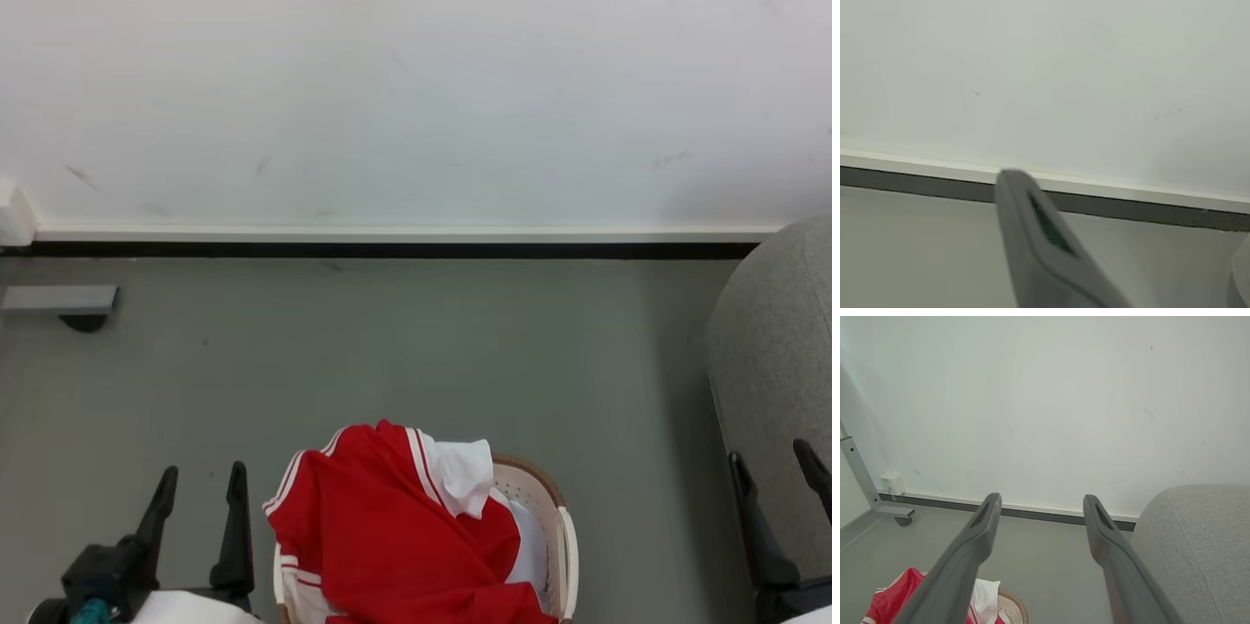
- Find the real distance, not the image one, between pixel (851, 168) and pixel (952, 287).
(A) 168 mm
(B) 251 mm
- (B)
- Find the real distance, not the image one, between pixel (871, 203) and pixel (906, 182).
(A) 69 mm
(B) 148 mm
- (A)
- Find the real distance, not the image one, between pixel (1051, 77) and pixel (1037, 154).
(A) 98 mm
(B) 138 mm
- (B)
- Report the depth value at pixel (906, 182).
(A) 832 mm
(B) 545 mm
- (A)
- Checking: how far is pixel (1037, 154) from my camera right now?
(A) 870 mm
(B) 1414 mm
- (A)
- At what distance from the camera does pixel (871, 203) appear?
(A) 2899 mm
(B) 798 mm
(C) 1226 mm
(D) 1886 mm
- (B)
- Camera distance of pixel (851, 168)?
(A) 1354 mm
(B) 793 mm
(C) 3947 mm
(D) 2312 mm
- (B)
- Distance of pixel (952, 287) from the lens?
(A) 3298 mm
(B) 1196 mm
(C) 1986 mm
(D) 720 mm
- (D)
